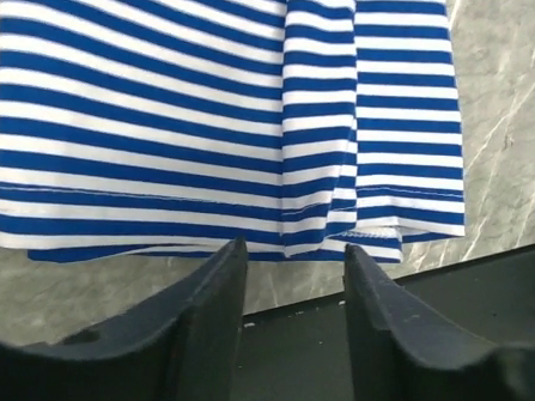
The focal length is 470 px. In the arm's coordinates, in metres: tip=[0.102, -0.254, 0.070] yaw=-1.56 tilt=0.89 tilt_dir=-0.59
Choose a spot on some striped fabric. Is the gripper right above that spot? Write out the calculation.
Striped fabric: at (220, 73)
Where the gripper would land: (240, 227)
Gap right in the picture ≈ -0.001 m
Gap up in the picture ≈ 0.058 m
Picture right, in the arm's axes = (cos(yaw), sin(yaw)) = (cos(-1.56), sin(-1.56)) = (0.011, -1.000)
Picture up, in the arm's axes = (-sin(yaw), cos(yaw)) = (1.000, 0.011)
Move = gap right × picture right + gap up × picture up = -0.001 × (0.011, -1.000) + 0.058 × (1.000, 0.011) = (0.058, 0.002) m
Target = tip + move = (0.102, -0.254) + (0.058, 0.002) = (0.160, -0.252) m
Length of the move = √(0.058² + 0.002²) = 0.058 m
Lined up (within 0.02 m)? 0.058 ≥ 0.02, so no
